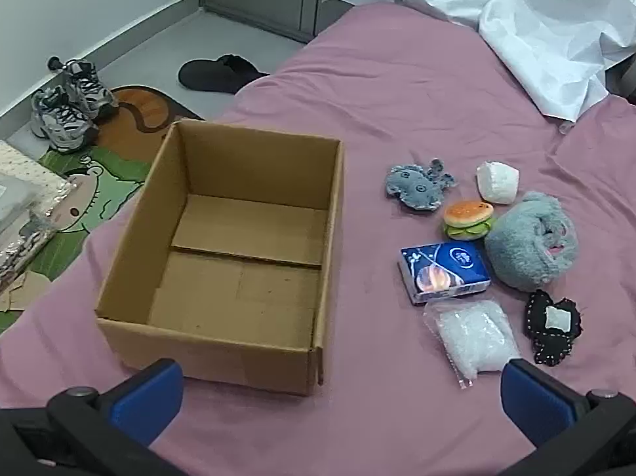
If I stand where the camera is, which way do I move my hand to go from the grey fuzzy plush @ [530, 245] to the small grey plush @ [420, 186], right or left? Answer: Left.
Pushing the small grey plush @ [420, 186] from its left side in the image, would it travel toward the middle or the edge of the photo? Answer: The edge.
If a lid made to fit the cardboard box @ [219, 277] were put over the blue tissue pack, would it be too small? Answer: No.
Which would more easily pass through a narrow gap, the blue tissue pack or the cardboard box @ [219, 277]? Answer: The blue tissue pack.
Ranking the objects by how close they appear to the image's bottom edge, closest first, does the blue tissue pack rank above the small grey plush @ [420, 186]? Answer: Yes.
